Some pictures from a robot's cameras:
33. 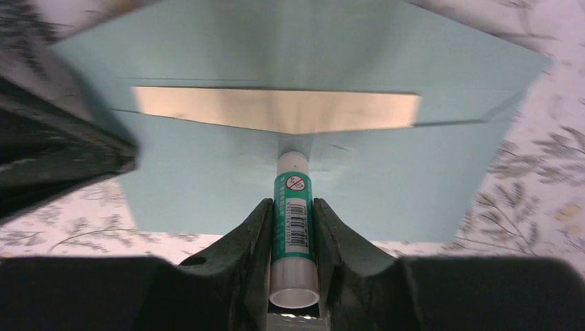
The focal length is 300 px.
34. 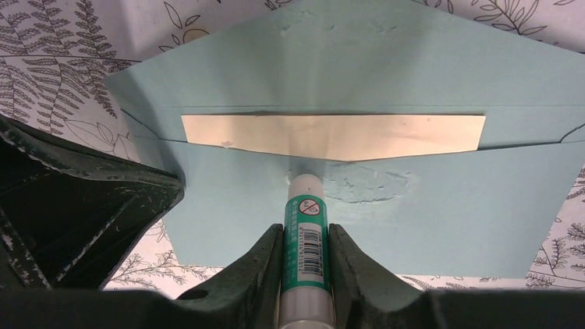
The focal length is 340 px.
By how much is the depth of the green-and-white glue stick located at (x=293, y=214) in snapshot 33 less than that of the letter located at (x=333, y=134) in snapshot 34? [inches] 1.2 inches
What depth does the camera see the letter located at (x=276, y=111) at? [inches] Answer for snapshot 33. 6.0 inches
